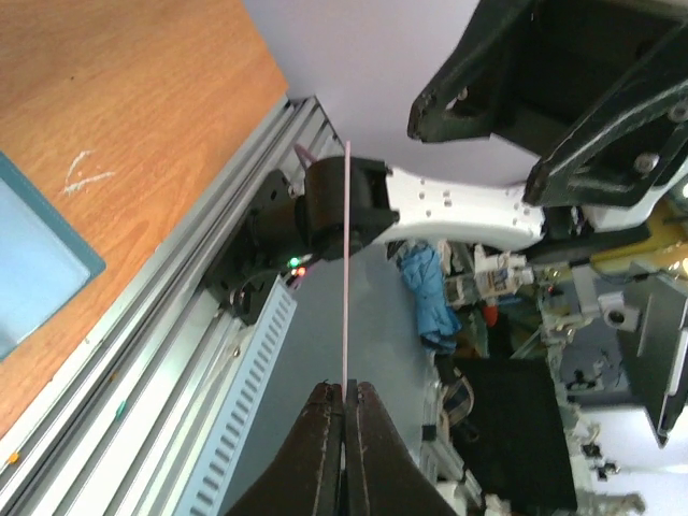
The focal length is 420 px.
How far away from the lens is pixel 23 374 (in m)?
0.239

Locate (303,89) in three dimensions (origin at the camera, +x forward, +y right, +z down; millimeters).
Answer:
(663, -58, -261)

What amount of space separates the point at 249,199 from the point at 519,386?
4.035 feet

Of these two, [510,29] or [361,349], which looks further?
[361,349]

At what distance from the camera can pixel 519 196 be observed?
44.5 cm

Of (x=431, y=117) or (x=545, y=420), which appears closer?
(x=431, y=117)

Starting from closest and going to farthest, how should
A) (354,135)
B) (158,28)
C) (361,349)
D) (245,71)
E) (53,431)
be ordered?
(53,431)
(158,28)
(245,71)
(361,349)
(354,135)

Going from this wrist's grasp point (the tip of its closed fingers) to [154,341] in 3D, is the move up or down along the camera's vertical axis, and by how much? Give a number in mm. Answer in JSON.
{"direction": "down", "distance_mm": 32}

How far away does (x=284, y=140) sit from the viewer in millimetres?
555

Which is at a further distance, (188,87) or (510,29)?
(188,87)

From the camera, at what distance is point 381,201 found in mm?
375

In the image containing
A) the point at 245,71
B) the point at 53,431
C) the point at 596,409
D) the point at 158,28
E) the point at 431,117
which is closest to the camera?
the point at 431,117

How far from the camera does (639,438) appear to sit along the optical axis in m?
2.899

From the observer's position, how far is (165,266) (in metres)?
0.351

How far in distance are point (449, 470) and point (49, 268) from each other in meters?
0.746

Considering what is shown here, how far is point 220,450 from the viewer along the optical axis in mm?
346

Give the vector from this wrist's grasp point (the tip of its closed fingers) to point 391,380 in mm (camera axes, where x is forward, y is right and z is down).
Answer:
(565, 80, 163)

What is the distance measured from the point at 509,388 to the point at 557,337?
6.602 feet

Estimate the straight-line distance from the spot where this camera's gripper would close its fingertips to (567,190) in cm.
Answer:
9.8

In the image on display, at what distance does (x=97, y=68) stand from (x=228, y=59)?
188 millimetres

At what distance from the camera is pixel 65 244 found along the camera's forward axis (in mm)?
265

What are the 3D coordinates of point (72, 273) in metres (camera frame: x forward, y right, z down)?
(0.263, -0.169, 0.012)

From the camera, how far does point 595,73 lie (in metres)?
0.170

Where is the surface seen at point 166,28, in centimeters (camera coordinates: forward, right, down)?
(40.9, -17.1, -22.2)

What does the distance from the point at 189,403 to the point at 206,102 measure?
0.974 ft

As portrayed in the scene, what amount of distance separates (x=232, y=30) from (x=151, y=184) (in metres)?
0.271

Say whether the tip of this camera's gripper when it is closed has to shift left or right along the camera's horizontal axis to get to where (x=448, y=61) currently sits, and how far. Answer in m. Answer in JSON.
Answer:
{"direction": "right", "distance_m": 0.039}
